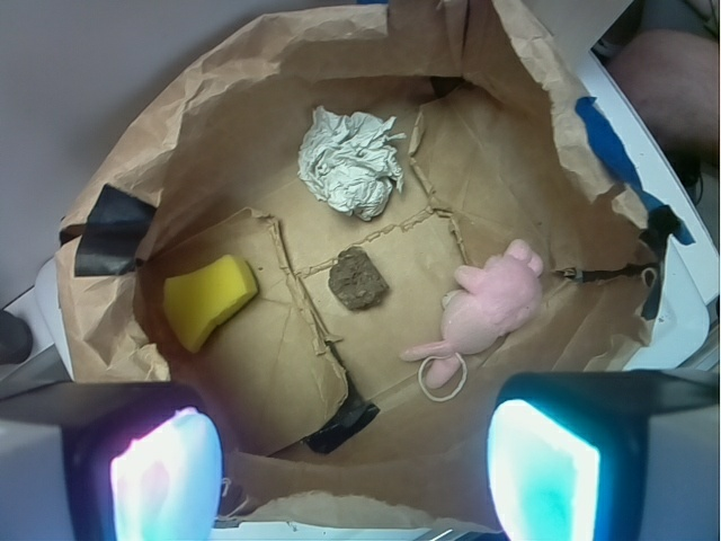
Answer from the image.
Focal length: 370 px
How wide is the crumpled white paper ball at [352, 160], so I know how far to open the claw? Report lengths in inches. 2.7 in
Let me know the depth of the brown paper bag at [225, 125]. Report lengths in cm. 21.3 cm
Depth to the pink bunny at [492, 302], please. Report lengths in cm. 20.4 cm
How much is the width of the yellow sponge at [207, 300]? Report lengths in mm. 37 mm
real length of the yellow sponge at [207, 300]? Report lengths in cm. 6.0 cm
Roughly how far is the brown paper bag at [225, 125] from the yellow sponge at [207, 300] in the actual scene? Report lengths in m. 0.102 m
